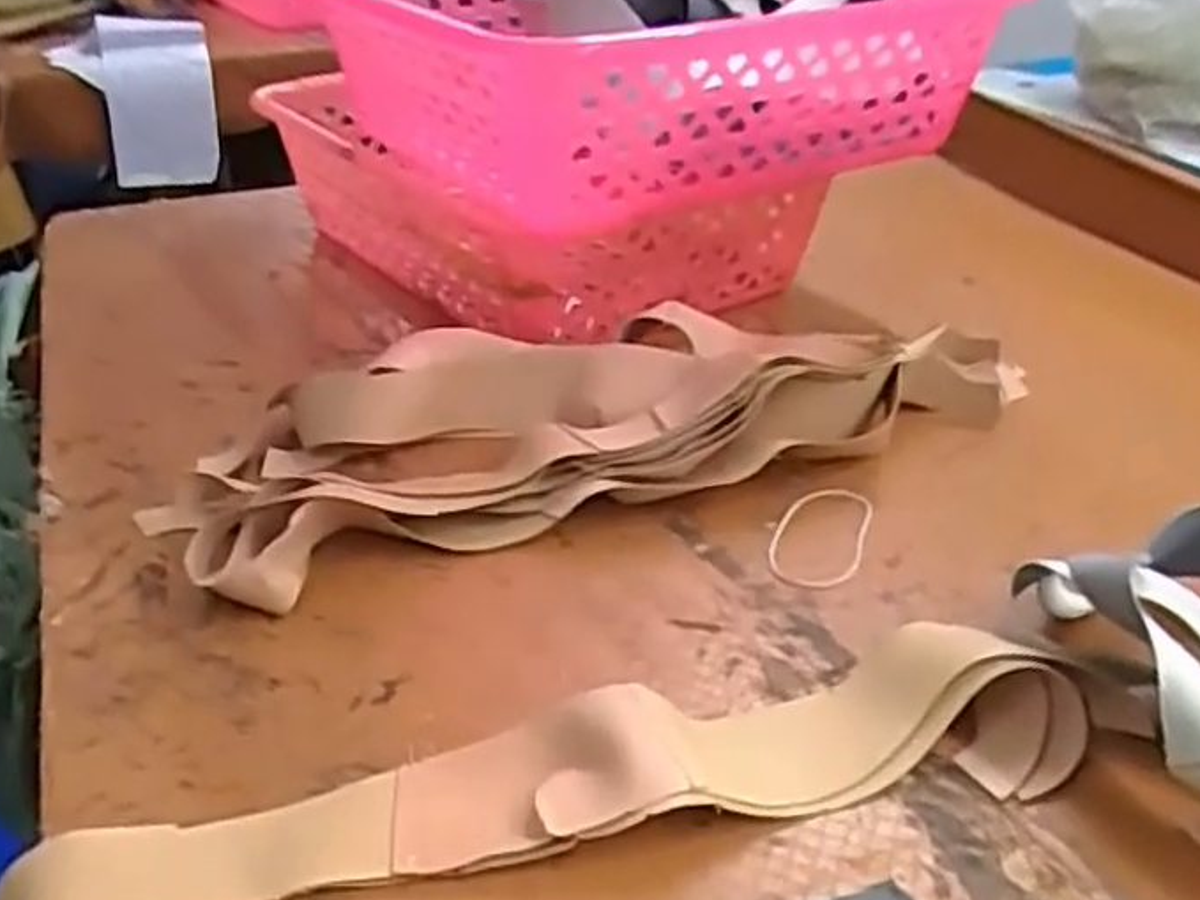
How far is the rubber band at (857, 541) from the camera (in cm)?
62.0
